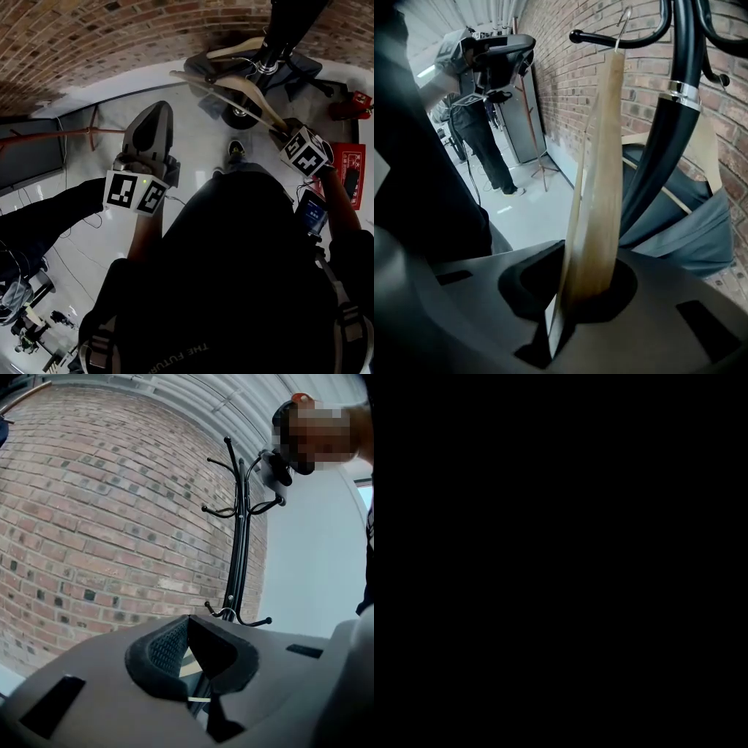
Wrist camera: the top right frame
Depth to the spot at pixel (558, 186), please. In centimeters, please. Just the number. 137
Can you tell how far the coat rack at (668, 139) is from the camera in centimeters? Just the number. 8
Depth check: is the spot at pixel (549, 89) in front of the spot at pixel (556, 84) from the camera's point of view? no
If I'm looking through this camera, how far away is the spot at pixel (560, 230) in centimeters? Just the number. 101
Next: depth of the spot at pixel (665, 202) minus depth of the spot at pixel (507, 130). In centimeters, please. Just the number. -121
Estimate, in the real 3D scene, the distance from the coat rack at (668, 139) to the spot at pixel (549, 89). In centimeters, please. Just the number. 130
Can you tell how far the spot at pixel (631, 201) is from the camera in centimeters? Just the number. 18
